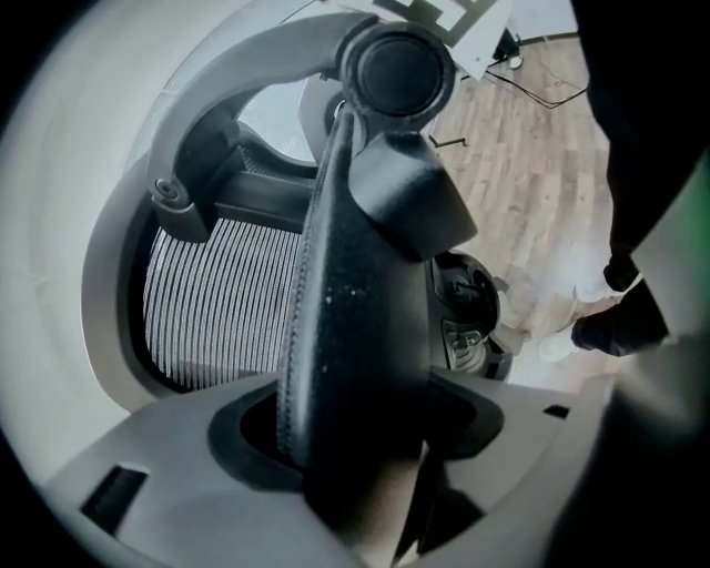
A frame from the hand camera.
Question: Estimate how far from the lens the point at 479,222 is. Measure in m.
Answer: 0.871 m

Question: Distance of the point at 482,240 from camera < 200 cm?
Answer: yep

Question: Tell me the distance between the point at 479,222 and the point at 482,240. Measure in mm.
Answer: 126 mm

